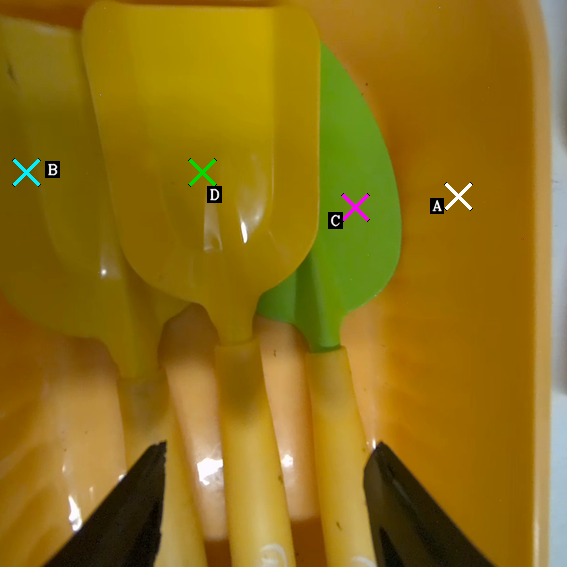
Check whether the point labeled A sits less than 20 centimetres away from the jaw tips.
yes
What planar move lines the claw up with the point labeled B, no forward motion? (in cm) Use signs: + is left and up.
[6.9, 7.2]
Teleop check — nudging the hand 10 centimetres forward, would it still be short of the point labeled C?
no
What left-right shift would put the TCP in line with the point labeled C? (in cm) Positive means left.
-3.2
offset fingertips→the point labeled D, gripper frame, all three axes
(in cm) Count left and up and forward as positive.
[2.1, 7.1, 4.0]
